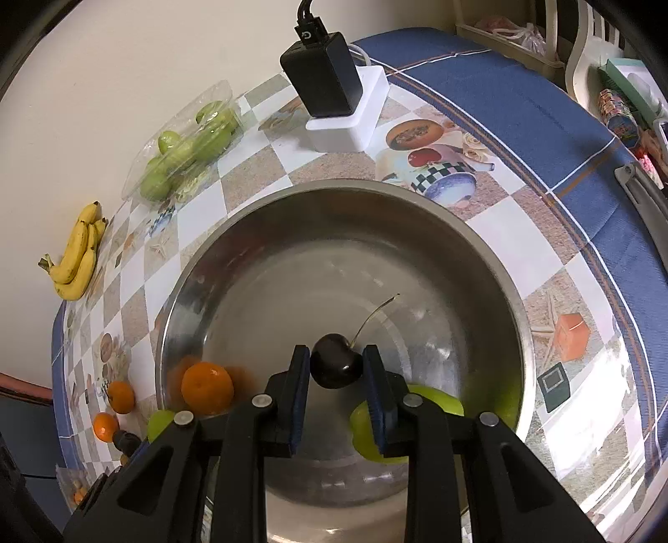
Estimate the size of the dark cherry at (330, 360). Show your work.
Actual span ~ 2.6 cm
Endpoints: (315, 343), (351, 383)
Apparent span = sqrt((351 - 315)**2 + (383 - 343)**2) = 54 px
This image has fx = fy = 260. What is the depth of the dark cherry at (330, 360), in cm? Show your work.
Depth = focal length * actual span / apparent span = 260 * 2.6 / 54 = 12.5 cm
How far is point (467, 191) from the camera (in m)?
0.15
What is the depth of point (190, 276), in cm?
16.7
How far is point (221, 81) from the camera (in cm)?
24.2
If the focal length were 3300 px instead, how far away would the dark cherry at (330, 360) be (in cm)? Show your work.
Depth = focal length * actual span / apparent span = 3300 * 2.6 / 54 = 158.9 cm
